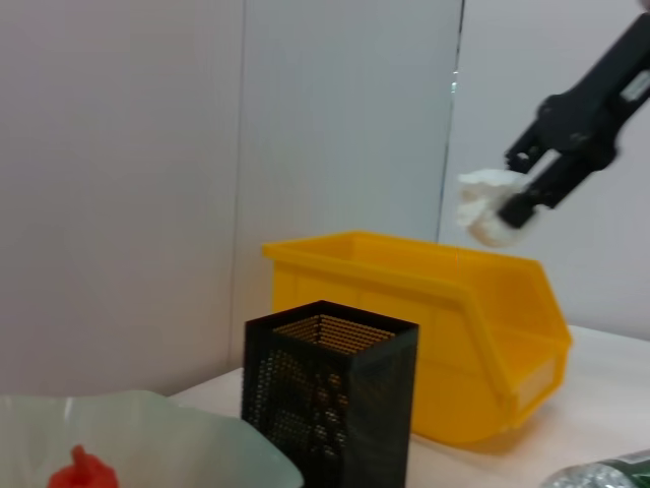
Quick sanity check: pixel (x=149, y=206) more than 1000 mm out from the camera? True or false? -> False
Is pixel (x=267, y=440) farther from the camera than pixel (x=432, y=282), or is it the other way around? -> Pixel (x=432, y=282)
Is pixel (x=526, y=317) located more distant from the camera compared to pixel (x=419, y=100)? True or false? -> False
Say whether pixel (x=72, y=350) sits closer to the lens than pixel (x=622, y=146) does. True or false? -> True
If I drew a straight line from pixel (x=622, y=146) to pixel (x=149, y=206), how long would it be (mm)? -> Approx. 556 mm
